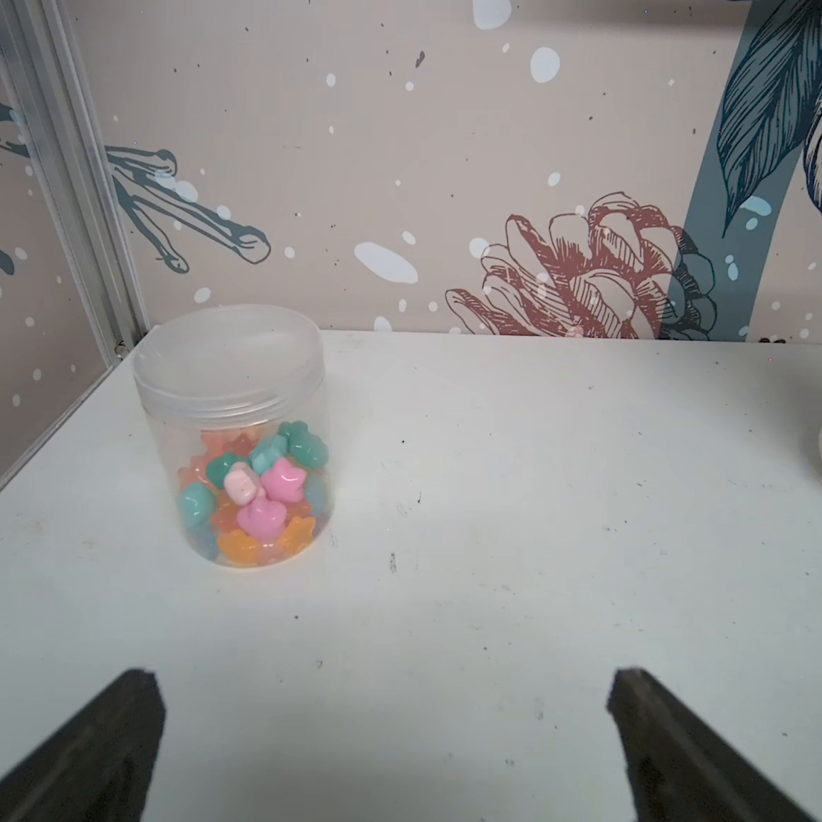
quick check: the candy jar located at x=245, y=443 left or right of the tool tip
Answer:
Left.
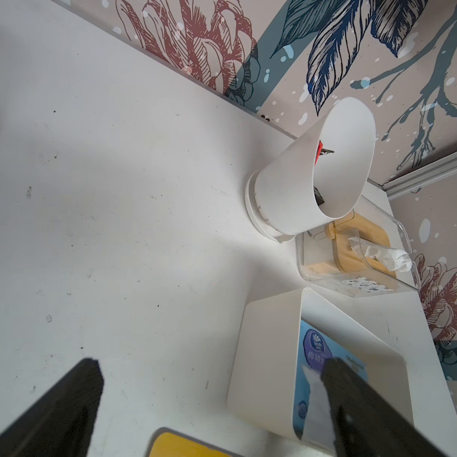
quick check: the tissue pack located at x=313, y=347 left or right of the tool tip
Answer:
Right.
